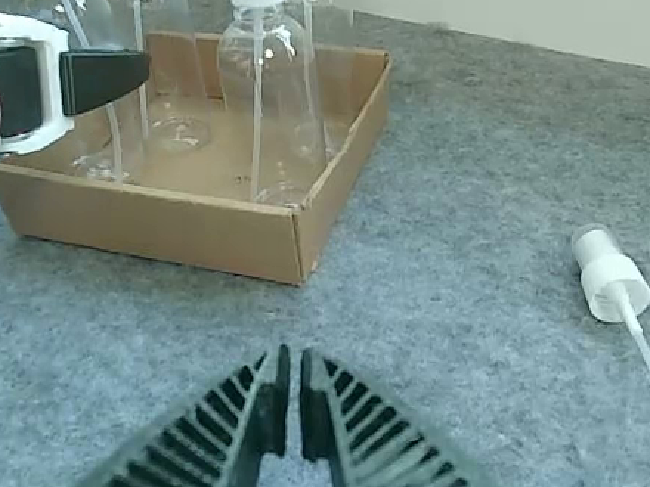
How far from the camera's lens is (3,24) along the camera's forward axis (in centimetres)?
23.5

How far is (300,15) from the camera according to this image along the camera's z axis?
30.3cm

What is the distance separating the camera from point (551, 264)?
0.290 meters

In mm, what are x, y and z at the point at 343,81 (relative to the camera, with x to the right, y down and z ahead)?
(10, -88, 360)

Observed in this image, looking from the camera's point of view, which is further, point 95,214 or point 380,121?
point 380,121

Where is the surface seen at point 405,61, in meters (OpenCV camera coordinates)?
(0.054, -0.122, 0.443)

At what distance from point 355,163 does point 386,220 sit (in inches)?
1.35

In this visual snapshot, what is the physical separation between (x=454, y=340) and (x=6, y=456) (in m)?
0.168

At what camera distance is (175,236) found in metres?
0.291

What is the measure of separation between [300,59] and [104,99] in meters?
0.079

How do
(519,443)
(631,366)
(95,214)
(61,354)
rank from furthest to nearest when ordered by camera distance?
(95,214), (61,354), (631,366), (519,443)

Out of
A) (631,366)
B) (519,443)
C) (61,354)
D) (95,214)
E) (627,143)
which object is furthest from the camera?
(627,143)

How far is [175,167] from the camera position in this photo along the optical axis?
36.2cm

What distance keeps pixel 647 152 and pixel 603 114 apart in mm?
42

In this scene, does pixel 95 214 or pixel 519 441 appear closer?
pixel 519 441

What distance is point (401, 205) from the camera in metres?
0.328

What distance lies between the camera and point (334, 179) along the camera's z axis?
298 millimetres

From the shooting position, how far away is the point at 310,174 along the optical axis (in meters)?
0.326

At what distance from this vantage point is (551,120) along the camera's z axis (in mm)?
377

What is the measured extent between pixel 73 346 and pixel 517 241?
0.645 feet

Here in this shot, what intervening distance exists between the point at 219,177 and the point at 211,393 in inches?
9.81

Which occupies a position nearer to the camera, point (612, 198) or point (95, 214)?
point (95, 214)

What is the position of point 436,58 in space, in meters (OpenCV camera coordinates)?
(0.075, -0.124, 0.443)
